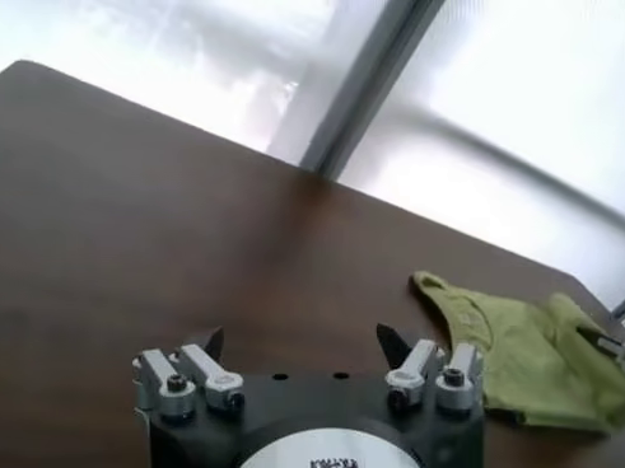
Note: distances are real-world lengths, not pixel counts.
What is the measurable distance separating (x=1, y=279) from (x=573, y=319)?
2.270ft

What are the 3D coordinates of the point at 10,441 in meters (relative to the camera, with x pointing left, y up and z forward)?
(0.164, -0.113, 0.215)

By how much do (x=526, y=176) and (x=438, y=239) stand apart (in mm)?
465

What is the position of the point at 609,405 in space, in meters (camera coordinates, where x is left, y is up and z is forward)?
(-0.381, -0.221, 0.558)

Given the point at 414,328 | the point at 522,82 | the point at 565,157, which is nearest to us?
the point at 414,328

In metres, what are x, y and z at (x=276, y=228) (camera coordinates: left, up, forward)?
(0.046, 0.007, 0.525)

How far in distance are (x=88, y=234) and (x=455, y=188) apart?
0.900 meters

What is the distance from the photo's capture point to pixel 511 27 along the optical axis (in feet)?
2.749

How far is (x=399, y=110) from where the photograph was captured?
0.900 m

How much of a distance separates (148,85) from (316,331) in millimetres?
569

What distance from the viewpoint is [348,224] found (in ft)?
2.079

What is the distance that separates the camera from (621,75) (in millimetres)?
953

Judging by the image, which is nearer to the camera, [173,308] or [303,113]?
[173,308]

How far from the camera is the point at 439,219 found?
3.639 ft

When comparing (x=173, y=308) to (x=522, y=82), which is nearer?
(x=173, y=308)

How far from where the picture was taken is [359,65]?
0.805 metres

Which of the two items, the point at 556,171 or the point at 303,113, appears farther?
the point at 556,171

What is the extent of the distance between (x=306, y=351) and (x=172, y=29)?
0.591 meters

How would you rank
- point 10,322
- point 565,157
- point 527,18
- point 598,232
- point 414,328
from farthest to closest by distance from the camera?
point 598,232 → point 565,157 → point 527,18 → point 414,328 → point 10,322

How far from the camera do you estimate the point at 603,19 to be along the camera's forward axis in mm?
865

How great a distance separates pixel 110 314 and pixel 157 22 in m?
0.563

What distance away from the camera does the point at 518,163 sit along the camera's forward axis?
41.31 inches

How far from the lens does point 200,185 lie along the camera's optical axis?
0.517 meters
